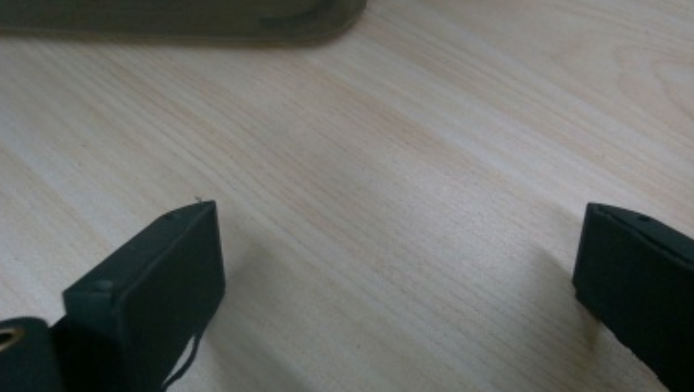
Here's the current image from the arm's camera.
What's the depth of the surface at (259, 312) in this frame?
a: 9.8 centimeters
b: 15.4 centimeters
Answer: a: 9.8 centimeters
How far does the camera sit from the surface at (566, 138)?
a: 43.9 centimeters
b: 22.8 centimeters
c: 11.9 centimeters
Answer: c: 11.9 centimeters
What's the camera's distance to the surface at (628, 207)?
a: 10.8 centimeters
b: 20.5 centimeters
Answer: a: 10.8 centimeters
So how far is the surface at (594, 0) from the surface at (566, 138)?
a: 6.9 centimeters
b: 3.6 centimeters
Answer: a: 6.9 centimeters
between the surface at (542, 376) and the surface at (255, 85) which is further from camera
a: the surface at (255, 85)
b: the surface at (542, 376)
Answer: a: the surface at (255, 85)
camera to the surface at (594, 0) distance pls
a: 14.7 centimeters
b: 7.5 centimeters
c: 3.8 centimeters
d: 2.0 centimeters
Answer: a: 14.7 centimeters
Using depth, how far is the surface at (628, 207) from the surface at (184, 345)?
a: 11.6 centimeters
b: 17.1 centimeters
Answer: a: 11.6 centimeters
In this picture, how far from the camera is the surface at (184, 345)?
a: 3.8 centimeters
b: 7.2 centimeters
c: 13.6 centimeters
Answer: b: 7.2 centimeters
